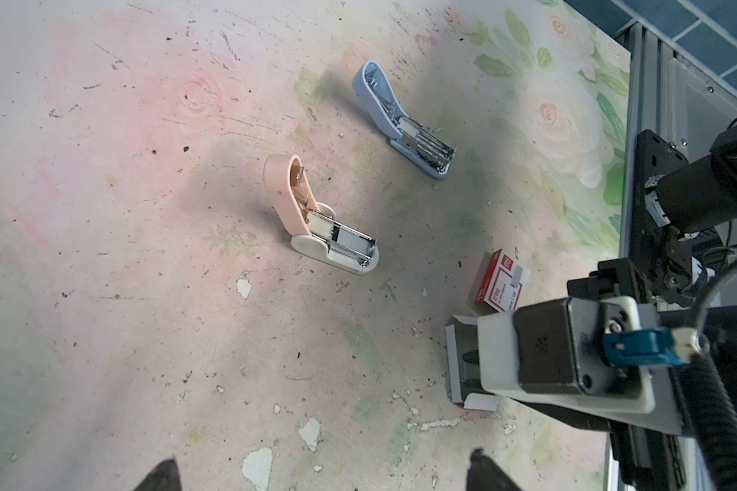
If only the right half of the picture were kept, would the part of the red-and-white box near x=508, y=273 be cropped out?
no

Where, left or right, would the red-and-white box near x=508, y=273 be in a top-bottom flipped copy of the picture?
right

